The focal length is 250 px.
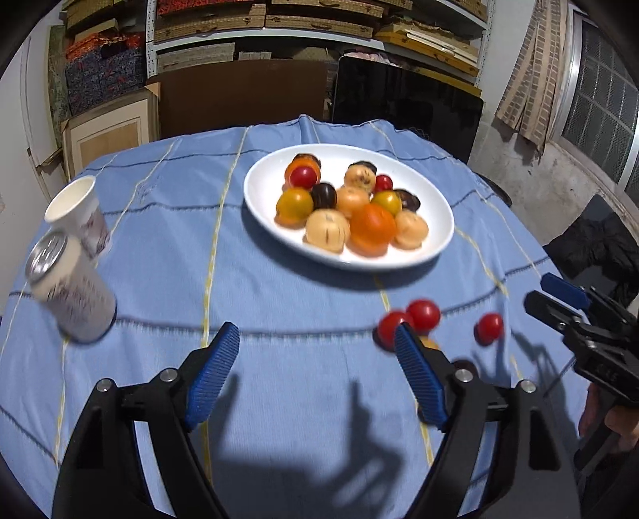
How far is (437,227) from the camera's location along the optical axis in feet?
0.891

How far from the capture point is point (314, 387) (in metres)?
0.160

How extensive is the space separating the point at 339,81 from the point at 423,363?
1.233 meters

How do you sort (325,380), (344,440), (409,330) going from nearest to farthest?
(409,330) → (344,440) → (325,380)

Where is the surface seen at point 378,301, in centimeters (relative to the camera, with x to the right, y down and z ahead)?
(5.7, 3.5, 21.6)

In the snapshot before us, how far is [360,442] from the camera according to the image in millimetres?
135

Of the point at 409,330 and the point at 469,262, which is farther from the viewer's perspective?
the point at 469,262

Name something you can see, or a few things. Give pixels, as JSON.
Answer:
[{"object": "paper cup", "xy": [78, 211]}, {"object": "white drink can", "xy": [72, 288]}, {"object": "small orange fruit", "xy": [429, 342]}, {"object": "white oval plate", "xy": [260, 199]}]

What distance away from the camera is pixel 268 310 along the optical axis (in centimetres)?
19.7

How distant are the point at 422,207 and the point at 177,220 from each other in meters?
0.318

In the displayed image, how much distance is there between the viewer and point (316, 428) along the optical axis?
0.460 ft

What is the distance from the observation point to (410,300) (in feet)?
0.724

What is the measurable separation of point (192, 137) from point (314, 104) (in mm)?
856

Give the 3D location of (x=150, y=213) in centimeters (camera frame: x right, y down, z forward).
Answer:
(-21.4, -6.4, 26.1)

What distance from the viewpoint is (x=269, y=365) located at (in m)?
0.167

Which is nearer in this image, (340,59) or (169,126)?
(340,59)

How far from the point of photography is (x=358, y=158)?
36.2 centimetres

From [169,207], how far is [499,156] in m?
1.756
